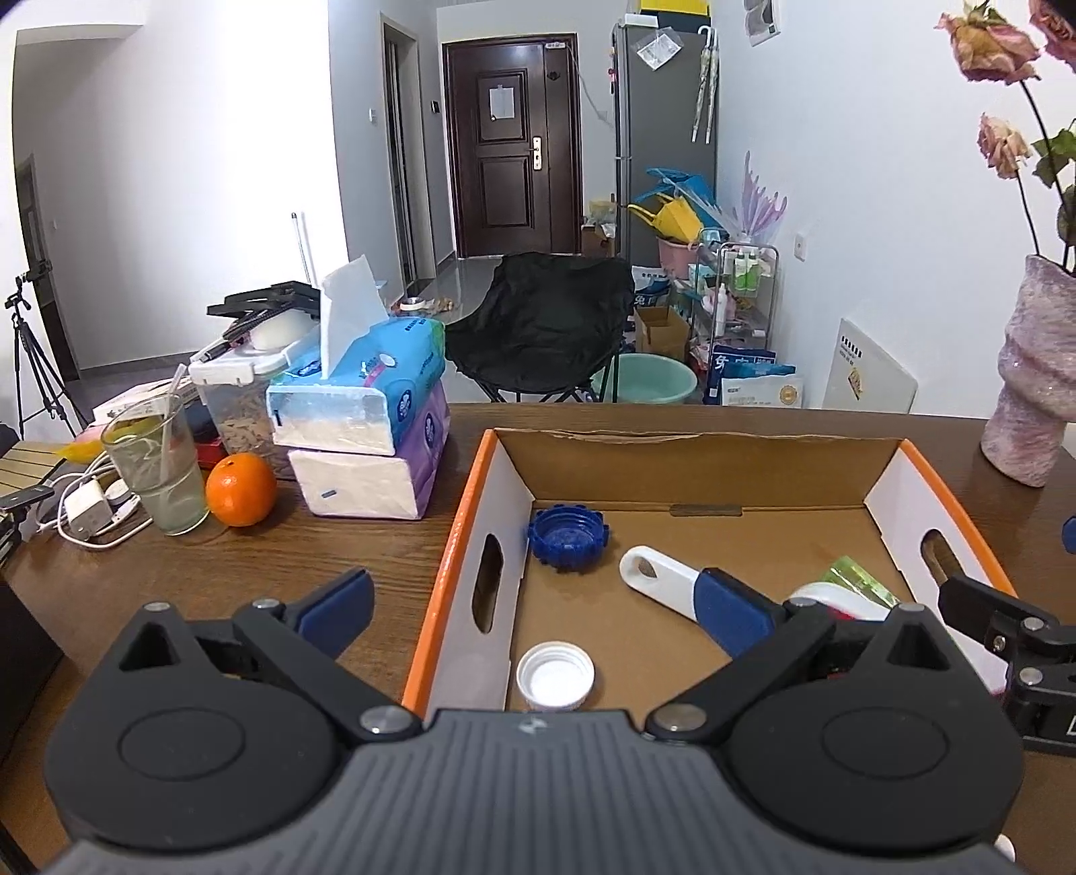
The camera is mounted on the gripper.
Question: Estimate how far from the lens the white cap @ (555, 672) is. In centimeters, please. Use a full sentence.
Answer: The z-distance from the camera to the white cap @ (555, 672) is 25.4 centimeters.

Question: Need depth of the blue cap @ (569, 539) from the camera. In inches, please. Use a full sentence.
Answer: From the lens, the blue cap @ (569, 539) is about 13.1 inches away.

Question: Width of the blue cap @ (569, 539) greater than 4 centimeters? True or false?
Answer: true

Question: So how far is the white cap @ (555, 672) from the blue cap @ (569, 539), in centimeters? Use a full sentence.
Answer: The actual distance between the white cap @ (555, 672) and the blue cap @ (569, 539) is close to 9.9 centimeters.

